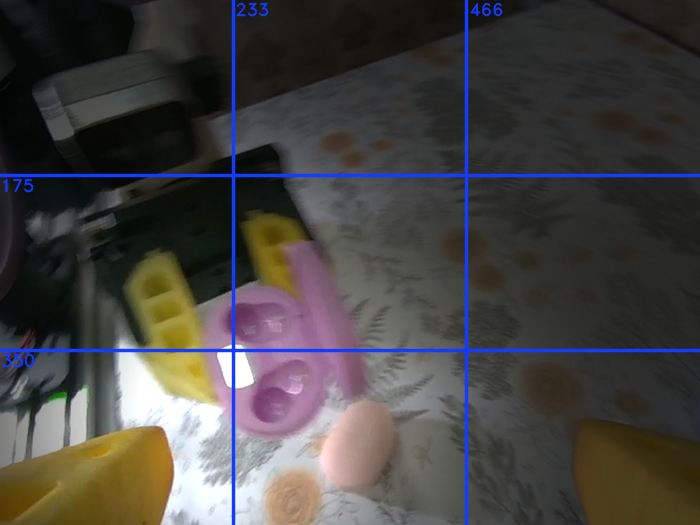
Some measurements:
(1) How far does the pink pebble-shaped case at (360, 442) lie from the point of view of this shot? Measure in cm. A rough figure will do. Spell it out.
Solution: thirty-one centimetres
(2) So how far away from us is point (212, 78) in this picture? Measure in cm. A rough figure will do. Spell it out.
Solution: eighteen centimetres
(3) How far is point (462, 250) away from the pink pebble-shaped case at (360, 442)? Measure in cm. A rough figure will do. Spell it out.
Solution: twenty centimetres
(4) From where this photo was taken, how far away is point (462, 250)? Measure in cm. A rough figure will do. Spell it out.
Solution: forty-three centimetres
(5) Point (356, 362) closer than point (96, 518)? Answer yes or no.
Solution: no
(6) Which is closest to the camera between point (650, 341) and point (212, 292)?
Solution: point (212, 292)
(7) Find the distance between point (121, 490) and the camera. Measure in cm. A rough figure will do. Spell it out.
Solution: eight centimetres
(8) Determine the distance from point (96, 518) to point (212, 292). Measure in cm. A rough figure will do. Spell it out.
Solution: eighteen centimetres
